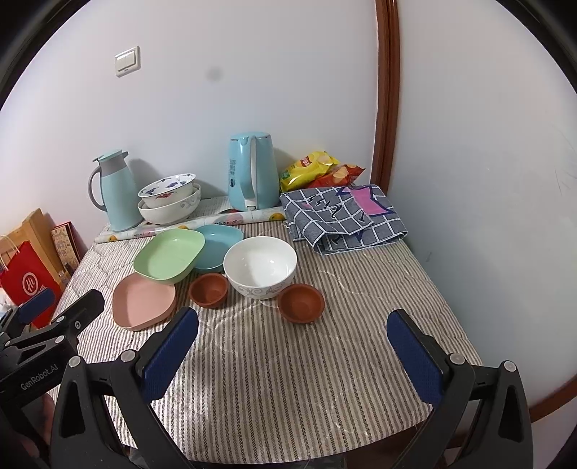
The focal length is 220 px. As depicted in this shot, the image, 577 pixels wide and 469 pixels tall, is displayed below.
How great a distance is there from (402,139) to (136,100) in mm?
839

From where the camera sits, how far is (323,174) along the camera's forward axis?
59.0 cm

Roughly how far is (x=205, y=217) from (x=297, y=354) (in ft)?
1.355

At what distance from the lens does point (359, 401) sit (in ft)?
0.759

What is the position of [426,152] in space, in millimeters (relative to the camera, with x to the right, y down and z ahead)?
(358, -252, 483)

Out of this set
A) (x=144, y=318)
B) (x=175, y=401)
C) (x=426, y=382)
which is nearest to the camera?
(x=426, y=382)

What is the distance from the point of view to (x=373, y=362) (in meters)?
0.276

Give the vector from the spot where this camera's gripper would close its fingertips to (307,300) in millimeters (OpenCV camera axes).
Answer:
(22, 51, 220)

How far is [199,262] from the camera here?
436mm

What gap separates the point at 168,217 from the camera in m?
0.502

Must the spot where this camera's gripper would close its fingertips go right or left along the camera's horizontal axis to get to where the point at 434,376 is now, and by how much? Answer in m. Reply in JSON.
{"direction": "right", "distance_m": 0.049}

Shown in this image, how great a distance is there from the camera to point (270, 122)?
23.15 inches

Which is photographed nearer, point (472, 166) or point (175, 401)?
point (175, 401)

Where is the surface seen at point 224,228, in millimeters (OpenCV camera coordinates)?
(-158, -39, 494)

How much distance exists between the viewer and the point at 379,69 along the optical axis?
1.649ft

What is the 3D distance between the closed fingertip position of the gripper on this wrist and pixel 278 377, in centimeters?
19.7

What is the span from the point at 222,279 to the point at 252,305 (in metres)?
0.070

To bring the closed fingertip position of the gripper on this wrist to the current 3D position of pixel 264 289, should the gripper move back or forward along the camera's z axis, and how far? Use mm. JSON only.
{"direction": "forward", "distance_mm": 191}

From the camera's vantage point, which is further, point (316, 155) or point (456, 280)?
point (316, 155)

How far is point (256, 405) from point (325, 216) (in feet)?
1.316

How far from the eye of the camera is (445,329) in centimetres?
30.3

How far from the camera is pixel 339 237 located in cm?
48.3

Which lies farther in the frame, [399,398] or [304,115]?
[304,115]

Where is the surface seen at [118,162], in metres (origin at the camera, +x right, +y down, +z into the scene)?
(-0.502, -0.241, 0.458)

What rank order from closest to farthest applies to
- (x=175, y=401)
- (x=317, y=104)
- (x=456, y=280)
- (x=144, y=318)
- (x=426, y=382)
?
(x=426, y=382) → (x=175, y=401) → (x=144, y=318) → (x=456, y=280) → (x=317, y=104)

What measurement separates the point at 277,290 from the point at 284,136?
0.495 meters

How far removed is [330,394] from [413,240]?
1.753ft
